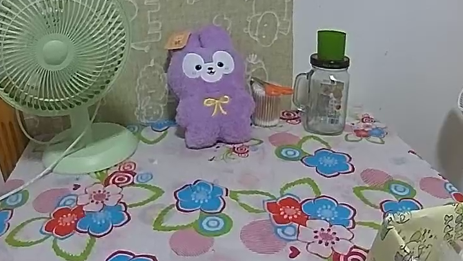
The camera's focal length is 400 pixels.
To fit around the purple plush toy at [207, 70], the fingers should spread 12.3cm.
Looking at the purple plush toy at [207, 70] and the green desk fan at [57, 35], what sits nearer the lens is the green desk fan.
